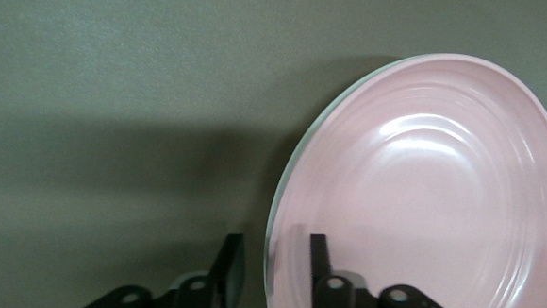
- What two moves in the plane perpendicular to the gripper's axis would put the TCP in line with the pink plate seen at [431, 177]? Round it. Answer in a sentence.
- It's 3 in to the right and 1 in up in the gripper's frame.
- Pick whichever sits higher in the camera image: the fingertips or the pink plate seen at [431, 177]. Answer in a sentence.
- The pink plate seen at [431, 177] is higher in the camera image.
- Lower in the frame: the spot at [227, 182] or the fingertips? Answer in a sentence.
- The fingertips are lower in the frame.
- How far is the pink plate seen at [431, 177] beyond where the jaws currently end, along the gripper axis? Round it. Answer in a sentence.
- To be level with the pink plate seen at [431, 177], the gripper must still advance 2 in.
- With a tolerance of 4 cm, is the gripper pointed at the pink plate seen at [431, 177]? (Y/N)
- N
